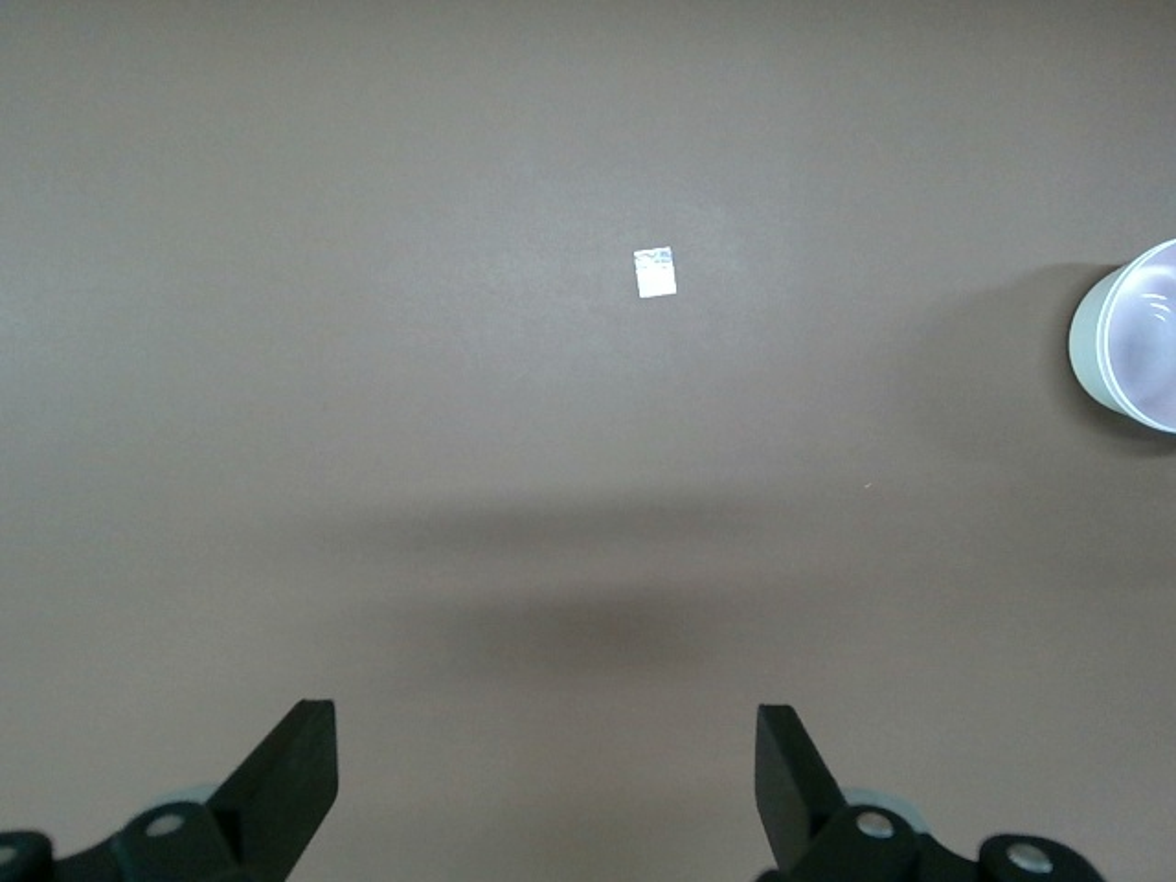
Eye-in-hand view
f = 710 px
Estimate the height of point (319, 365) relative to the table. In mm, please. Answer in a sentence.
Its height is 0 mm.
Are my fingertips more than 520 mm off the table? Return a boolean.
false
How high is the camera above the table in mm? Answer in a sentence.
It's 474 mm up.
